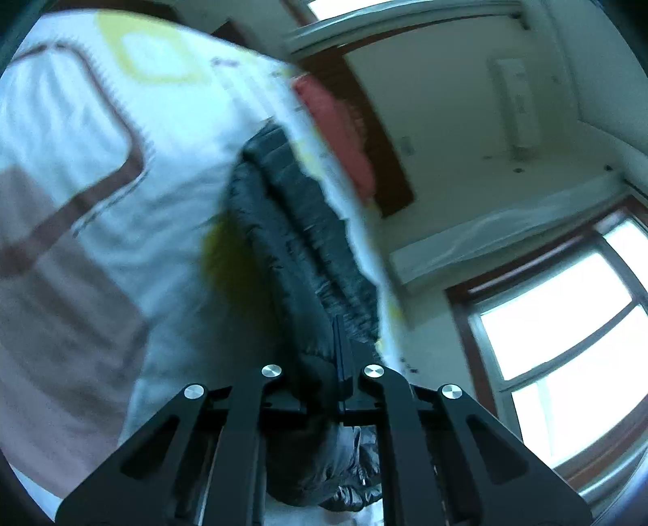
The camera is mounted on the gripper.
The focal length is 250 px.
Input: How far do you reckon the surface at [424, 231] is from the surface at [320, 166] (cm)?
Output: 111.8 cm.
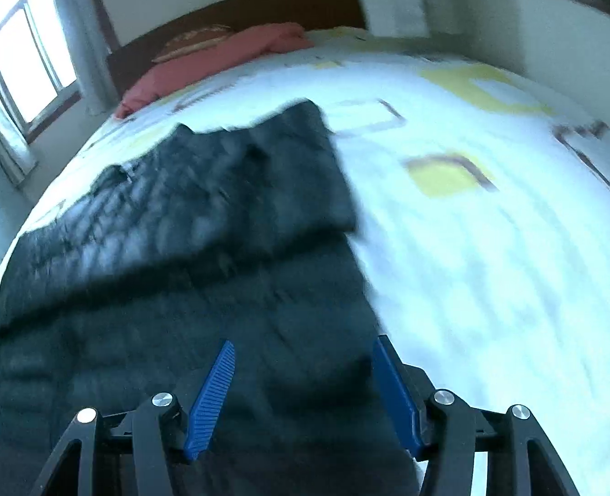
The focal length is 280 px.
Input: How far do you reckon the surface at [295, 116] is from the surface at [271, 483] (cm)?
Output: 31.0 cm.
